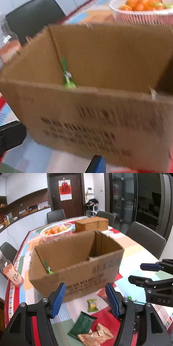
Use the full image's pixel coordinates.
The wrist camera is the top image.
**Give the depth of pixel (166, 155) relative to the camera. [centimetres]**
17.9 cm.

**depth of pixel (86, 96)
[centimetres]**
16.5 cm.

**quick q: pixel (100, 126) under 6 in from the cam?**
No.

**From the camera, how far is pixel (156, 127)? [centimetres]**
15.3 cm.

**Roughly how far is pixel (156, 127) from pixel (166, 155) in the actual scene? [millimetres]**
51 mm.

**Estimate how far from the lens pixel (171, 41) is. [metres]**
0.239 m.

